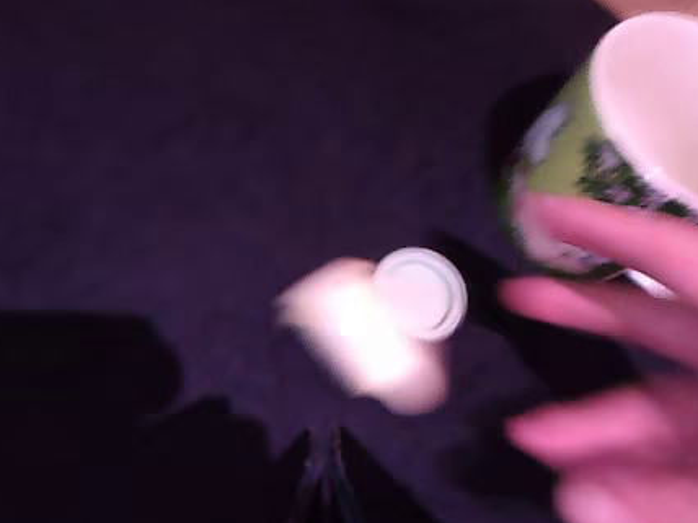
The point at (437, 139) is at a depth of 0.323 m.
The point at (343, 65) lies at roughly 0.320 m from the camera.
Looking through the camera, the point at (463, 483) is about 0.265 m away.
Going straight from the point at (552, 10) to the point at (294, 254) covers 0.189 m.
